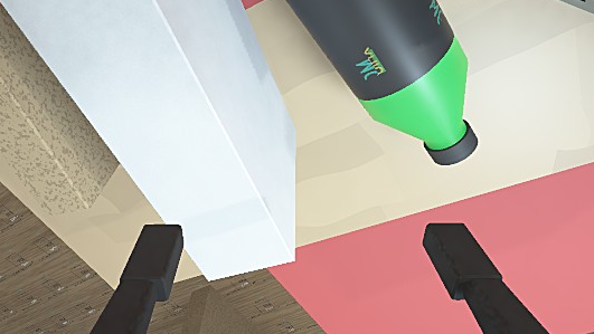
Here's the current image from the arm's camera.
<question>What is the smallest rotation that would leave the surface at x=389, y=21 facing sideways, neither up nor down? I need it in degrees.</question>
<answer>Approx. 78°.</answer>
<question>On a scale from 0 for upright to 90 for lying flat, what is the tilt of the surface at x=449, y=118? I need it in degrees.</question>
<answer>Approx. 59°.</answer>
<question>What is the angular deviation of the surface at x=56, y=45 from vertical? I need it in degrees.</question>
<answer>Approx. 90°.</answer>
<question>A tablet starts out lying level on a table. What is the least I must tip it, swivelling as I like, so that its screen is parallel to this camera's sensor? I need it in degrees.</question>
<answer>Approx. 34°.</answer>
